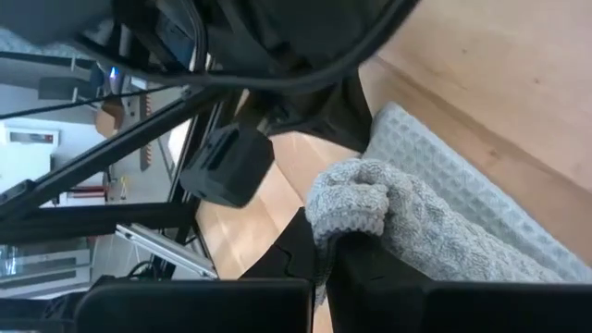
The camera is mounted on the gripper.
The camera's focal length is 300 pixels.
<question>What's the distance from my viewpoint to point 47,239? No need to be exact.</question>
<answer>About 36 centimetres from the camera.</answer>
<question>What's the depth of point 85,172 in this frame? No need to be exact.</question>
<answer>33 centimetres or so.</answer>
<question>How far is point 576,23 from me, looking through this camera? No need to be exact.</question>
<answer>I'd estimate 13 centimetres.</answer>
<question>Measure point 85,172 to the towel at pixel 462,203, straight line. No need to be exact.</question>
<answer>Roughly 36 centimetres.</answer>
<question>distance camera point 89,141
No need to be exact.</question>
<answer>The camera is 486 centimetres from point 89,141.</answer>
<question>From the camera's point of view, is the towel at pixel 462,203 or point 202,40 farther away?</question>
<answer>That would be the towel at pixel 462,203.</answer>
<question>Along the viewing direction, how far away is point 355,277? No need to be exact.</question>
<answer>About 7 centimetres from the camera.</answer>
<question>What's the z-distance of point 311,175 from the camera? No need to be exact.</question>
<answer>I'd estimate 27 centimetres.</answer>
